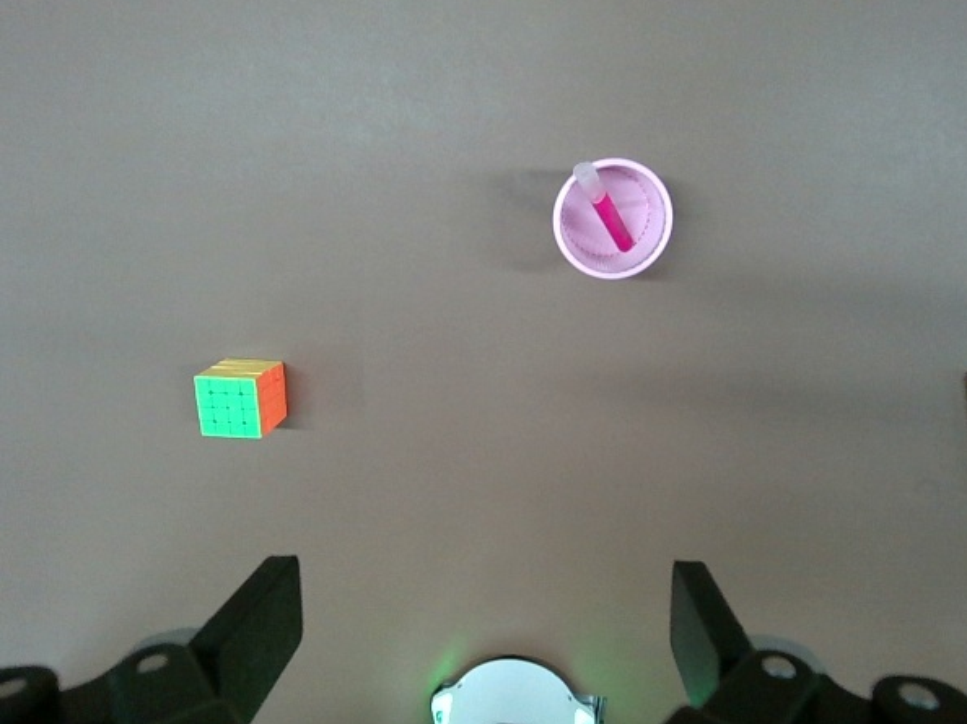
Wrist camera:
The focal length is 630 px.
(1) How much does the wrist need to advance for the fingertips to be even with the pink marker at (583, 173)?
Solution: about 31.0 centimeters
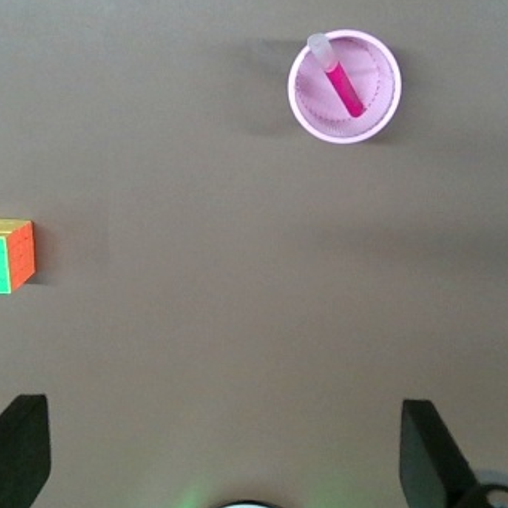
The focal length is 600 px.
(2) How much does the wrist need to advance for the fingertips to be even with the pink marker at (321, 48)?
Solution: about 31.1 centimeters
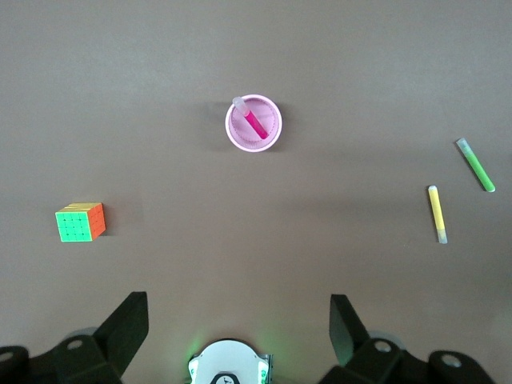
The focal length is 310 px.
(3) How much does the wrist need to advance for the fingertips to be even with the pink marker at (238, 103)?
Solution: about 32.6 centimeters
